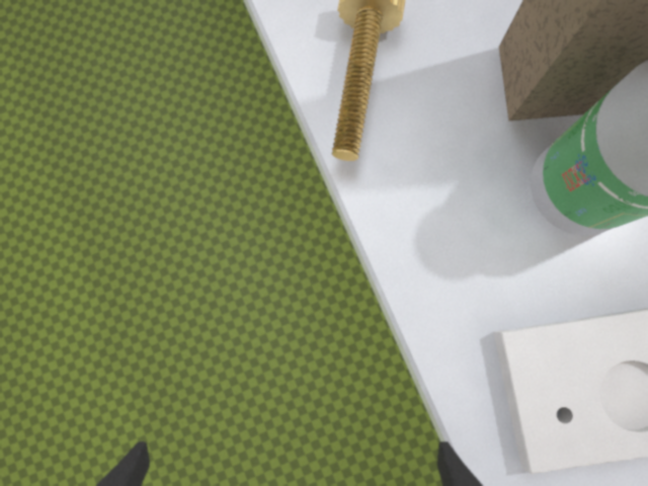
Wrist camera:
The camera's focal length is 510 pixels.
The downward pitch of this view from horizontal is 80°.
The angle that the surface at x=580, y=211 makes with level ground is 90°.
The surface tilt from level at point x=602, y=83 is 90°.
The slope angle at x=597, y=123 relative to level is 89°.
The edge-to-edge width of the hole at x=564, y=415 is 6 mm.
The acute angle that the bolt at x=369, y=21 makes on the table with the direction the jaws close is 80°.
